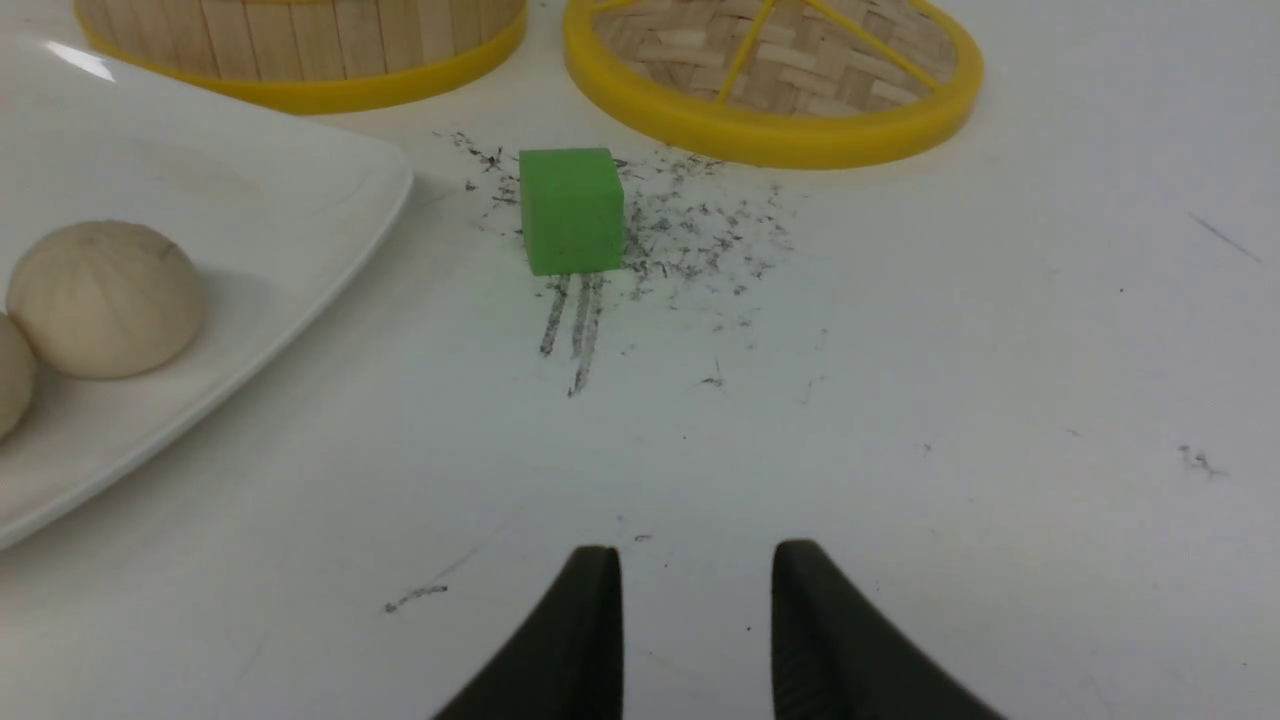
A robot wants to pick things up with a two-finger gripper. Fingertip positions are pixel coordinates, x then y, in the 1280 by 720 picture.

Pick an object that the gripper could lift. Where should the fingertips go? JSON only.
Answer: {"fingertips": [[493, 233], [642, 226]]}

